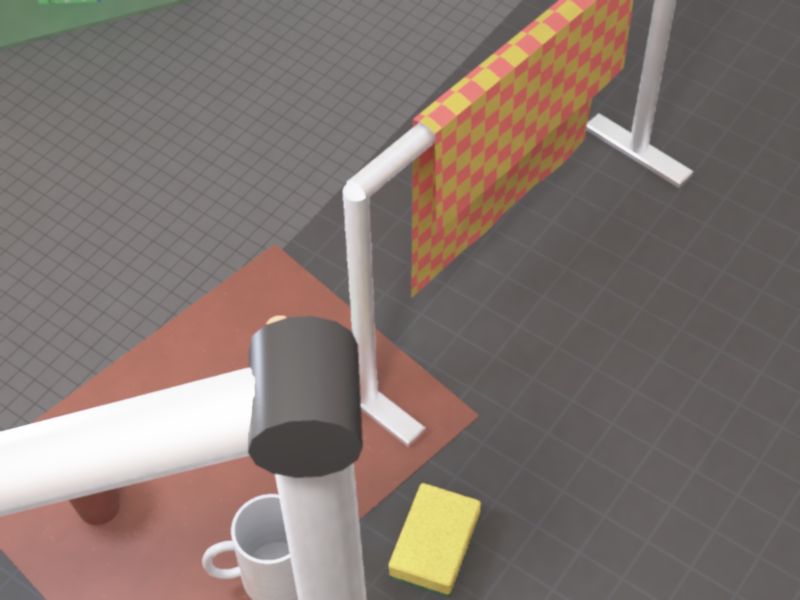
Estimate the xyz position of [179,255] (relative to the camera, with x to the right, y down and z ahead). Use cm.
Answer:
(-45.4, -9.2, 295.1)

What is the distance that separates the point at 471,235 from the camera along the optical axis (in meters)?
1.731

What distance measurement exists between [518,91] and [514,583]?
0.538 meters

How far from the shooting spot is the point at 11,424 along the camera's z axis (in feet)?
8.911

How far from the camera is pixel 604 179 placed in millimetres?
1927

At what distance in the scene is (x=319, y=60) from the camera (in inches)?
129.14

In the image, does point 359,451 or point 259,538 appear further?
point 259,538

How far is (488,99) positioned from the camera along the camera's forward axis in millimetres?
1483

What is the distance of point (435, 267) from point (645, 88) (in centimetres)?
38.3

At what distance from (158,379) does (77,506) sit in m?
0.216

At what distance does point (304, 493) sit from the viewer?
104.1 cm

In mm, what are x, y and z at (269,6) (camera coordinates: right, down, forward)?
(-308, -694, 3388)

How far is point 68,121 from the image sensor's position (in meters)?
3.176

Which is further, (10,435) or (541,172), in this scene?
(541,172)

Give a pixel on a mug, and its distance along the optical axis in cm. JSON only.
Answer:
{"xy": [260, 543], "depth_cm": 159.8}

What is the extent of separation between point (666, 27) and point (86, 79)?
183.3 cm

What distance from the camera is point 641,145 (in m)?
1.921

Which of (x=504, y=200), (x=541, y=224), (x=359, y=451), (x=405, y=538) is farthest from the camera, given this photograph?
(x=541, y=224)
